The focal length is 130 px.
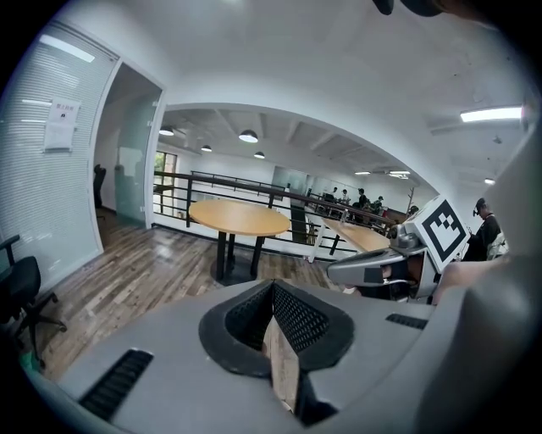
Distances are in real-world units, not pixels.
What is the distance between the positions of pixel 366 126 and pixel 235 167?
6.351 m

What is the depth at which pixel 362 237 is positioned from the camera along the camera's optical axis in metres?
1.272

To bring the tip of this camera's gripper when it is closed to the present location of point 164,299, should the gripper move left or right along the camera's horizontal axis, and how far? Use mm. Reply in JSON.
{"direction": "left", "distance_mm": 949}

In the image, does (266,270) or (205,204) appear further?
(266,270)

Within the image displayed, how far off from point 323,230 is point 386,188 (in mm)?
6049

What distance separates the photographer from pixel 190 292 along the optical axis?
0.987 metres

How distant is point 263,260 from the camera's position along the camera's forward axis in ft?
5.783

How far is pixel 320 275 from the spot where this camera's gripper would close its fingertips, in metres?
1.876

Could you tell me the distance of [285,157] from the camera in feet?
20.667

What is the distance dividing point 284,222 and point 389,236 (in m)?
2.519

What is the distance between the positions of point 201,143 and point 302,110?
635.7 centimetres

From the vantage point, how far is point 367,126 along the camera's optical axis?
1547mm

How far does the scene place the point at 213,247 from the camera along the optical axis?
5.887 ft

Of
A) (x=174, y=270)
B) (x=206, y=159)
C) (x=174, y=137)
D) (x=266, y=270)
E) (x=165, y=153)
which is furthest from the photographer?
(x=206, y=159)

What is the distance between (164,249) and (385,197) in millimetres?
8115

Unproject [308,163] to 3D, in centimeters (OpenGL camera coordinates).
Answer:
(194.1, 282.2, -634.4)

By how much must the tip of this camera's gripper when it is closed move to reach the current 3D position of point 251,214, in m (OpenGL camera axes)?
(-0.209, 0.069, -1.112)

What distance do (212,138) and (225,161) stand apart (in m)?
1.528

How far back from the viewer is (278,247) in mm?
2058

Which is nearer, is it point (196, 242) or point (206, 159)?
point (196, 242)

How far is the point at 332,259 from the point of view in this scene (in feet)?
6.689

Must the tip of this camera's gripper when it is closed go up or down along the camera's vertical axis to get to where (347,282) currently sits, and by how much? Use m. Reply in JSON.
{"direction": "down", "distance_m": 0.034}

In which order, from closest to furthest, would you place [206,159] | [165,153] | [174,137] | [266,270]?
[266,270] → [174,137] → [165,153] → [206,159]

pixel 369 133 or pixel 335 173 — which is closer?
pixel 369 133

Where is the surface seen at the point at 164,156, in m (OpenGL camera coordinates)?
(-5.381, 3.021, -4.961)

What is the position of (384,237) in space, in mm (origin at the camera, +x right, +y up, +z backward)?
(1653, -313, -1504)

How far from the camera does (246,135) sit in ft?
9.591
